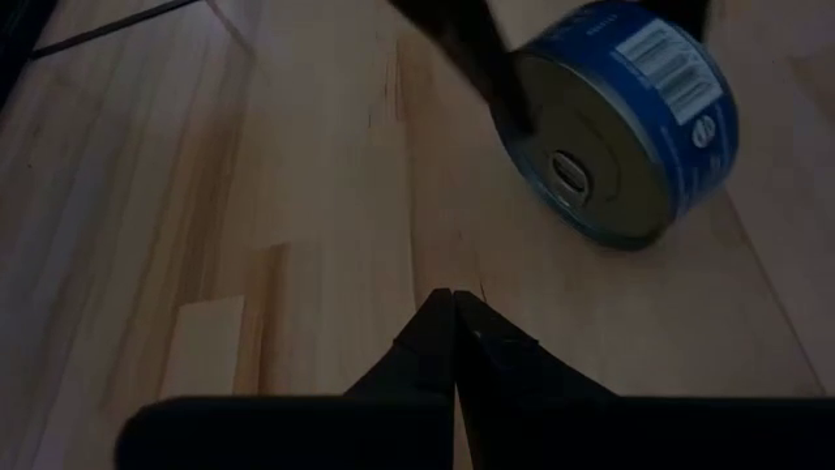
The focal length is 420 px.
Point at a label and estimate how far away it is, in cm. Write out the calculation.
Position in the image: (662, 54)
Edges: (639, 30), (705, 108)
Span in pixels = sqrt((705 - 639)**2 + (108 - 30)**2) = 102 px
Physical span ~ 2.9 cm
Distance = focal length * physical span / span in pixels = 420 * 2.9 / 102 = 11.9 cm
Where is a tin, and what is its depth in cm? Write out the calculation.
Position in the image: (628, 156)
Edges: (545, 31), (693, 205)
Span in pixels = sqrt((693 - 545)**2 + (205 - 31)**2) = 228 px
Physical span ~ 7.3 cm
Distance = focal length * physical span / span in pixels = 420 * 7.3 / 228 = 13.4 cm
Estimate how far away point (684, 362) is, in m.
0.15
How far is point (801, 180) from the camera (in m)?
0.17
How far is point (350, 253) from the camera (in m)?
0.21
